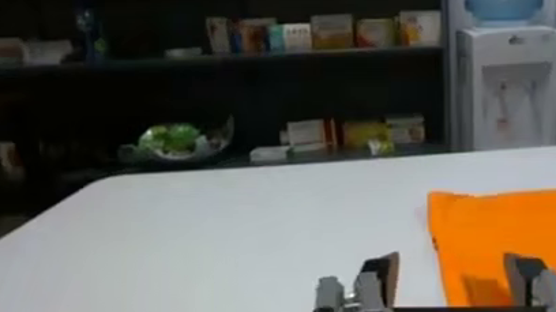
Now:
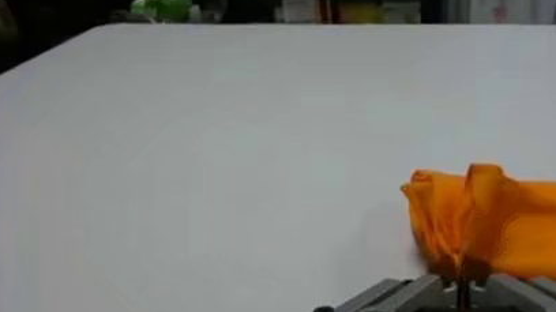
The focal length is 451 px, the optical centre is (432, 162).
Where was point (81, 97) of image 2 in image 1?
[62, 274]
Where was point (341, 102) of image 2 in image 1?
[360, 262]
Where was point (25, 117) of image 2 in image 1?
out of view
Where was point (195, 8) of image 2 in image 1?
[202, 139]
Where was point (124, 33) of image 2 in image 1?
[123, 186]
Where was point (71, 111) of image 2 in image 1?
[47, 295]
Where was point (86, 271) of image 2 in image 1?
out of view
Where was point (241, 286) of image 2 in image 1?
out of view
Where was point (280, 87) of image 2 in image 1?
[289, 246]
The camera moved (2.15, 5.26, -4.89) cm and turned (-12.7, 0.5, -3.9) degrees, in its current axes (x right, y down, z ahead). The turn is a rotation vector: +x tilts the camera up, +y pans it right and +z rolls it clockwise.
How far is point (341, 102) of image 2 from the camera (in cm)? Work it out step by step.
Match in image 1: (360, 262)
Lens distortion: small
With the camera's turn undone = (360, 262) rotated by (12.7, -0.5, 3.9) degrees = (354, 155)
Parallax in y = 155 − 102 = 53 px
Pixels from centre = 155 − 162 = -7 px
Depth = (focal length × move down − pixels from centre × move ahead) ÷ parallax = (451 × 5.26 − (-7) × (-4.89)) ÷ 53 = (2372.26 − 34.23) ÷ 53 = 2338.03 ÷ 53 = 44.1 cm
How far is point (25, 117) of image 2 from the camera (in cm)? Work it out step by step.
Match in image 1: out of view, so can't triangulate
Depth by eye ≈ 40.2 cm
